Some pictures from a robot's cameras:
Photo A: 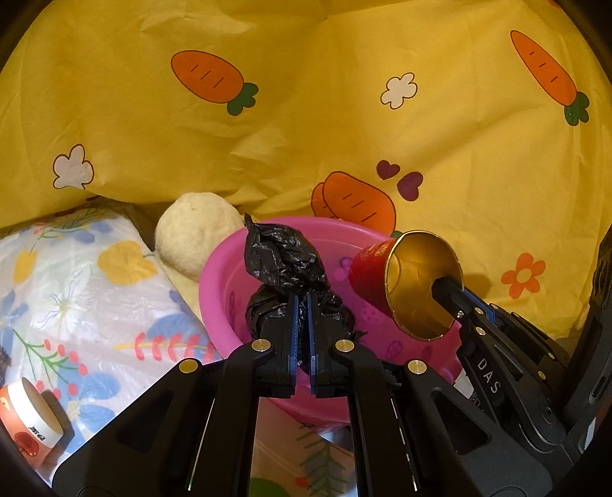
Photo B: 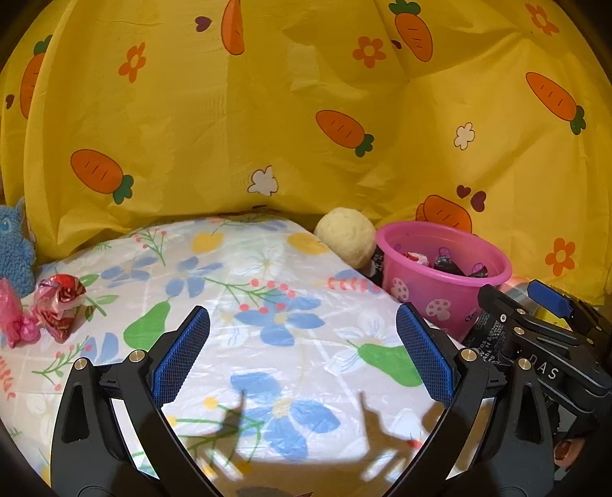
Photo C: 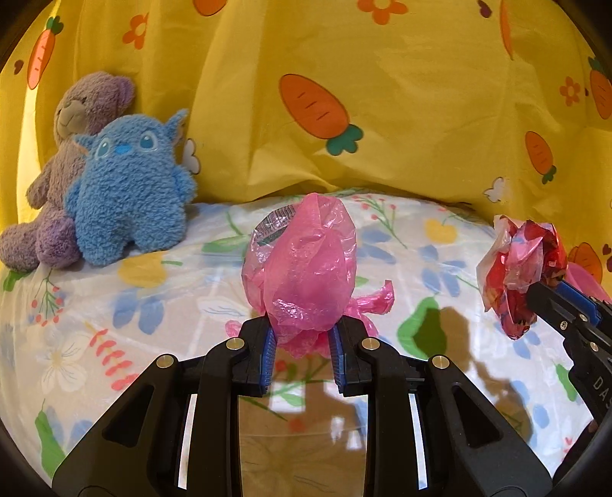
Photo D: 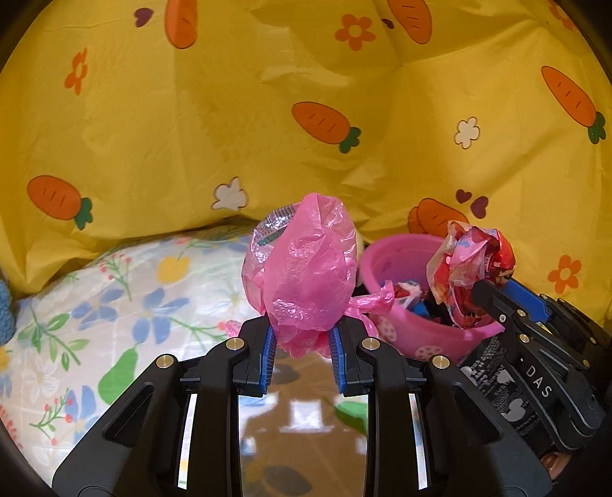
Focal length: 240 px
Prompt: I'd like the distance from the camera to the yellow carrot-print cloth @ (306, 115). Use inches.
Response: Approximately 16.6 in.

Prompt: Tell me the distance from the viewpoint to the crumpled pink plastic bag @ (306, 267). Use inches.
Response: The camera is 3.1 in from the crumpled pink plastic bag @ (306, 267).

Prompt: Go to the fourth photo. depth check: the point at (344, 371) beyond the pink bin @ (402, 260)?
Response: no

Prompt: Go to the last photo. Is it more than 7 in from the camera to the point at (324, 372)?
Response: yes

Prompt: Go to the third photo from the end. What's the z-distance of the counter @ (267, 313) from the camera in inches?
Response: The camera is 11.0 in from the counter @ (267, 313).

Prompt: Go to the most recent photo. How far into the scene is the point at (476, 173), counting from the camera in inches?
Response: I'd estimate 13.6 in.

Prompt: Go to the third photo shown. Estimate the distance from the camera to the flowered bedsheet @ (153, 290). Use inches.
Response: About 8.3 in.

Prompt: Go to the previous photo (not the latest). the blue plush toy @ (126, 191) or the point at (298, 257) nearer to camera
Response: The point at (298, 257) sits closer.

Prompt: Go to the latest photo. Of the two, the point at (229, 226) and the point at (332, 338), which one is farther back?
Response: I think the point at (229, 226).

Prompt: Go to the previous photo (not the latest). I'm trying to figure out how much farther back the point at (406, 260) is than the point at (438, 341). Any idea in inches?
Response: by 4.0 in

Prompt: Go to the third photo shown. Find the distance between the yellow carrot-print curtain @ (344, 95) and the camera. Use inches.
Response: Looks like 12.3 in.

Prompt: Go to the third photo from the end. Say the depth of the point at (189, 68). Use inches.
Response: Approximately 10.2 in.

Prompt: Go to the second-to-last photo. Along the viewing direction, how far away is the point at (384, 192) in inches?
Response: About 15.7 in.

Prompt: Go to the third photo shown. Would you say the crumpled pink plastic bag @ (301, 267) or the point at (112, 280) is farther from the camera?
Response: The point at (112, 280).

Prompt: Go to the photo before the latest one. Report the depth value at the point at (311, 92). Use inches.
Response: The camera is 12.2 in from the point at (311, 92).

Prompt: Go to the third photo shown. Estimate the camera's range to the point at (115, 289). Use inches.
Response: About 7.8 in.

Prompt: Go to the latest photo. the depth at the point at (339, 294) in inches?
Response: About 3.3 in from the camera.

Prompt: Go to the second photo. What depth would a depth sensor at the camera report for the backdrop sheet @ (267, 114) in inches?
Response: Close to 15.4 in.

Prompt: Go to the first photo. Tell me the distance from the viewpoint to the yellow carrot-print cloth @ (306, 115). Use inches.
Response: Estimated at 15.3 in.

